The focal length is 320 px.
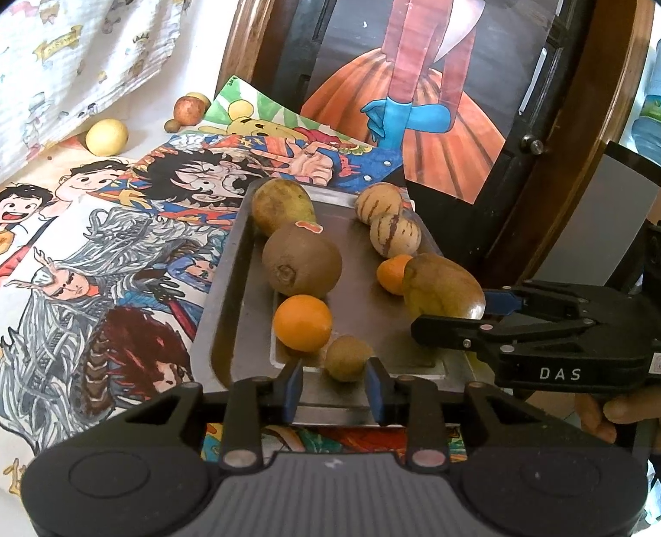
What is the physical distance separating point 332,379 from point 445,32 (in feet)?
3.002

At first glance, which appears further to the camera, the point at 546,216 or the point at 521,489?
the point at 546,216

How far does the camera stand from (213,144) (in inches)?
17.50

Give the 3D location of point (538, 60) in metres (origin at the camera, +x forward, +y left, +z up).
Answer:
(0.659, -0.617, 0.637)

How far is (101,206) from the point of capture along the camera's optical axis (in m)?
0.237

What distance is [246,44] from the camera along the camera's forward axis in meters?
0.535

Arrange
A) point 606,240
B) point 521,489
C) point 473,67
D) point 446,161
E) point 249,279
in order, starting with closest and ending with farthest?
point 521,489 → point 249,279 → point 606,240 → point 473,67 → point 446,161

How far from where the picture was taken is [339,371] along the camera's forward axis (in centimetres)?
16.0

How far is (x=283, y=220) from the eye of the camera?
0.835ft

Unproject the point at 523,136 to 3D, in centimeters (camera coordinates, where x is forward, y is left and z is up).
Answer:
(80.8, -59.5, 42.1)

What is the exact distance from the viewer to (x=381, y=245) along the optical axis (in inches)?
11.55

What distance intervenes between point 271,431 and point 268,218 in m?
0.169

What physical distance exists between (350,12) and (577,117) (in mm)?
700

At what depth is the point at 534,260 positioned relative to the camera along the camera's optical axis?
77.3cm

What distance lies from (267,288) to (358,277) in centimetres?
8.2

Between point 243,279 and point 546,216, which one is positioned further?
point 546,216

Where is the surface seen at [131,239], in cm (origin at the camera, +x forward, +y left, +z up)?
(22.1, 15.8, 2.5)

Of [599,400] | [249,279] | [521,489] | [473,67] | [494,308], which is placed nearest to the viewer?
[521,489]

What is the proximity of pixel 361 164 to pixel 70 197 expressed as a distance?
15.38 inches

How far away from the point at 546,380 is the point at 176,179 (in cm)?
38.3

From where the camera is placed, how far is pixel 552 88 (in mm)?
702

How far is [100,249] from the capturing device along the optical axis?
199mm

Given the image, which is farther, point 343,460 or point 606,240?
point 606,240
